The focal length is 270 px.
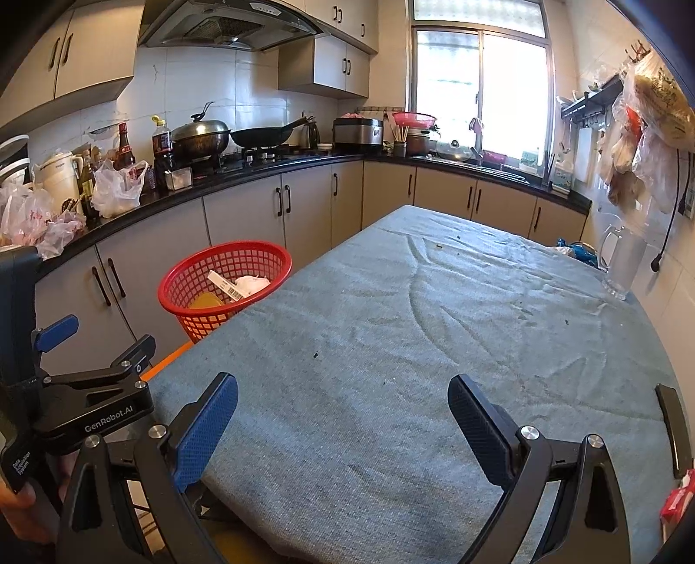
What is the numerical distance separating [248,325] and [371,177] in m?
1.556

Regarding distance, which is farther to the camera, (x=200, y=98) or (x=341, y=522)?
(x=200, y=98)

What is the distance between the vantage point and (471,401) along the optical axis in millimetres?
87

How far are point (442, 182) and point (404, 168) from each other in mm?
246

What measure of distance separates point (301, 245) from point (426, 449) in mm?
1235

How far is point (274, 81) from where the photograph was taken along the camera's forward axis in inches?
49.32

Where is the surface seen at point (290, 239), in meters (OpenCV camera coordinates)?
(-0.243, -0.282, 1.219)

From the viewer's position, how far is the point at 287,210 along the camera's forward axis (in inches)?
44.20

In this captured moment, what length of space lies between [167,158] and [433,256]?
90.1 cm

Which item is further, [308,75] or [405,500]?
[308,75]

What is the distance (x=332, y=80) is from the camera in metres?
1.301

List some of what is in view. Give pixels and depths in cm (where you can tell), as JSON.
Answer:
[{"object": "clear glass pitcher", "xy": [621, 265]}, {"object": "cloth-covered tabletop", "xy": [391, 313], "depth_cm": 29.2}]

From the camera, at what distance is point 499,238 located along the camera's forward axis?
1.704 feet

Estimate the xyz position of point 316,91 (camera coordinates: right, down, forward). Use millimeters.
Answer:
(-187, -1490, 1474)

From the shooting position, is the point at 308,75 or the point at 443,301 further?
the point at 308,75

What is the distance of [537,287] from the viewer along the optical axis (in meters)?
0.351

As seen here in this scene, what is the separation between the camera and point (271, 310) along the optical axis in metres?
0.287

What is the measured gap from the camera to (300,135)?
1606 mm
